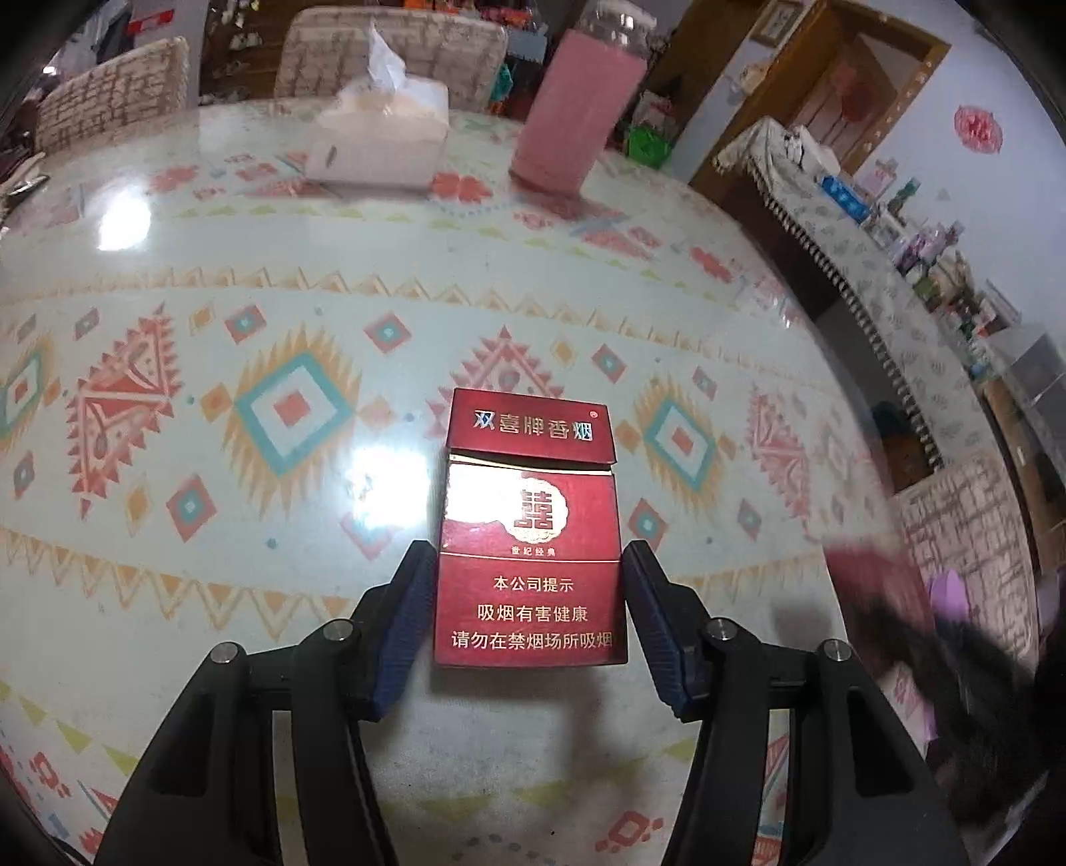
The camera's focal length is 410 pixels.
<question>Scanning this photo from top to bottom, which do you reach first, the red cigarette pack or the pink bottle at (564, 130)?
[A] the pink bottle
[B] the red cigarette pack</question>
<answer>[A] the pink bottle</answer>
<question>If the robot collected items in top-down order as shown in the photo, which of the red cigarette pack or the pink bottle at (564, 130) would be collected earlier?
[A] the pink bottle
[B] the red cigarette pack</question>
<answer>[A] the pink bottle</answer>
